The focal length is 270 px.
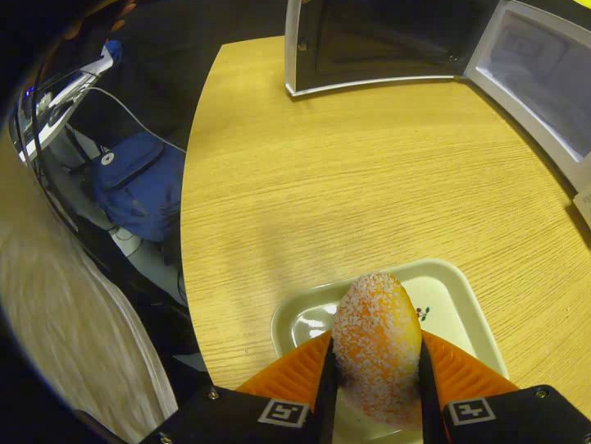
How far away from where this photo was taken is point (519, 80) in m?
0.246

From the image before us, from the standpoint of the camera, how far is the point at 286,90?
0.318 metres

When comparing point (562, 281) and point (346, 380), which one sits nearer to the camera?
point (346, 380)

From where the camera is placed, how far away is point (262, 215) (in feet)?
0.740

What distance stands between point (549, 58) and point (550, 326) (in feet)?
1.414

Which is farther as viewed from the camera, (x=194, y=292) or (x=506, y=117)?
(x=506, y=117)

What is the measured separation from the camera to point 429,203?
219 millimetres

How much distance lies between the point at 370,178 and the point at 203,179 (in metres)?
0.164

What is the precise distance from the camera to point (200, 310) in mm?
191

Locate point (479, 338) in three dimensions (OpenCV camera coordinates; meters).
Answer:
(0.137, 0.107, 0.149)

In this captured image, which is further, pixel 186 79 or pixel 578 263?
pixel 186 79

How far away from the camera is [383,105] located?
0.967 ft

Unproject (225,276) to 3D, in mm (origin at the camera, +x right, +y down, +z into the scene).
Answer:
(-59, 47, 203)

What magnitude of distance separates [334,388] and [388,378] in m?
0.026

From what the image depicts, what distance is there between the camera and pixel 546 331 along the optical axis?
0.140 metres

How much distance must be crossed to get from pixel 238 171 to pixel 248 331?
6.38 inches

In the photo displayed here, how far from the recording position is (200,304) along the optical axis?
0.634ft

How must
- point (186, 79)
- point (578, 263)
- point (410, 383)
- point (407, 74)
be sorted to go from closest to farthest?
1. point (410, 383)
2. point (578, 263)
3. point (407, 74)
4. point (186, 79)

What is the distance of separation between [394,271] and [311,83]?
0.864ft

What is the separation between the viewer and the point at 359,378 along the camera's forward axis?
0.102m

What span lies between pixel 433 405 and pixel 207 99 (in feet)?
1.362

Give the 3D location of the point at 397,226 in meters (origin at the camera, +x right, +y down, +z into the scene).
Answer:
(0.086, 0.004, 0.210)

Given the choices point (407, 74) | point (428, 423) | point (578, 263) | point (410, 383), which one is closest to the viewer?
point (428, 423)
